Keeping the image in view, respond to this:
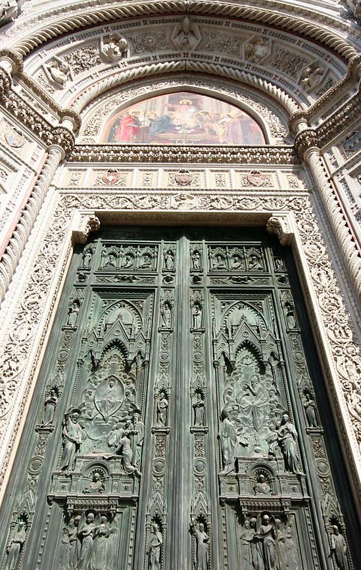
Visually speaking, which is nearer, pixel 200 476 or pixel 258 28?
pixel 200 476

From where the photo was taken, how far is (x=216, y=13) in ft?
35.2

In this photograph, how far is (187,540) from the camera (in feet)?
13.2

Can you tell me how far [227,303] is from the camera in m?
6.28

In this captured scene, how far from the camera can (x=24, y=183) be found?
22.8 feet

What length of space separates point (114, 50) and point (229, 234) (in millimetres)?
5519

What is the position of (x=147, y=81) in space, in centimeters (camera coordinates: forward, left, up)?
(1053, 69, 421)

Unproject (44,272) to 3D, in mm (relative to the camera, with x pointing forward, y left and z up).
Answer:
(6134, 1736, 143)

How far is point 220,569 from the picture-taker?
3.85 metres

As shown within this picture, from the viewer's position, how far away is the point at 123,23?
1062 centimetres

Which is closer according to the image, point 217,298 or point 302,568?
point 302,568

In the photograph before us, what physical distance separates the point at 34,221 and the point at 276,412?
4.14 m

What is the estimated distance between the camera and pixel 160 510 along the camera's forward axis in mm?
4233

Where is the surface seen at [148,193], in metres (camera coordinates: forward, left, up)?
(7.48, 0.48, 1.37)

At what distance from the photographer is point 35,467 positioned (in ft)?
14.9

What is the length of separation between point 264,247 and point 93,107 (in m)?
4.87

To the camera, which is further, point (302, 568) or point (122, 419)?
point (122, 419)

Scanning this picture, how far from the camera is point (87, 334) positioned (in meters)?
5.90

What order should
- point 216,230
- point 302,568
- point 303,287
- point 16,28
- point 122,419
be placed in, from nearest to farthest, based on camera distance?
1. point 302,568
2. point 122,419
3. point 303,287
4. point 216,230
5. point 16,28

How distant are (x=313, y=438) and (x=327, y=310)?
5.05 feet

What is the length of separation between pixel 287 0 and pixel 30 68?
5354 millimetres

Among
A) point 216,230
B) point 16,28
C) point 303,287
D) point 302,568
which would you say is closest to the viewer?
point 302,568

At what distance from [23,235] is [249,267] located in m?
3.06
